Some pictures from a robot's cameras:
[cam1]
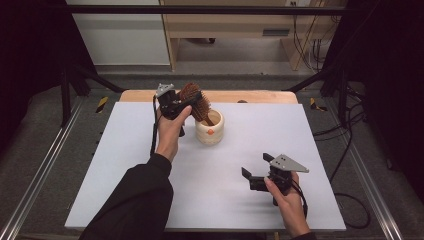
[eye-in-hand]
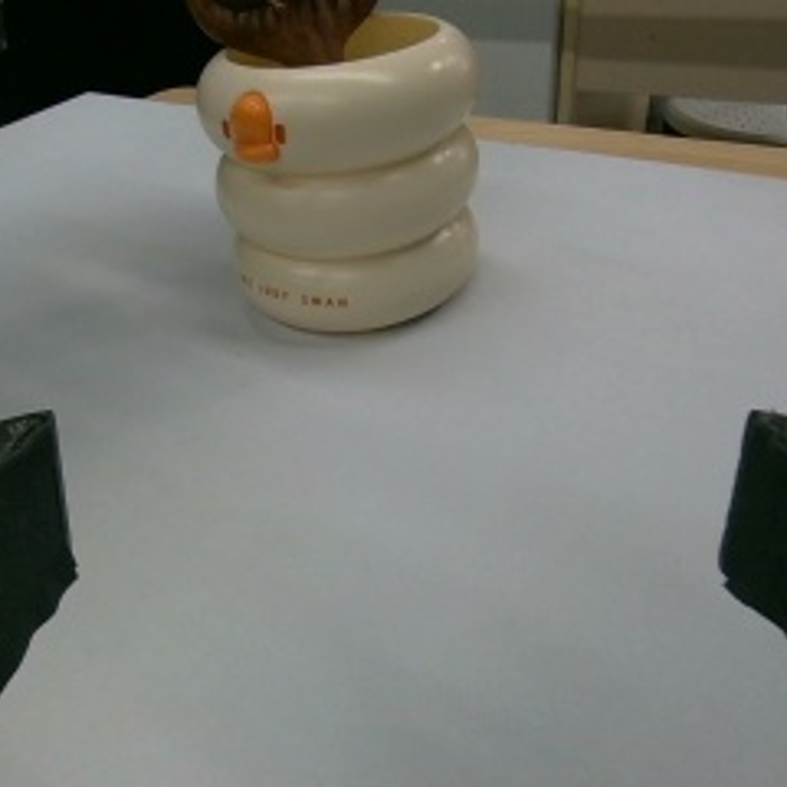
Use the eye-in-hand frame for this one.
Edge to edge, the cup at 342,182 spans 9.8 cm.
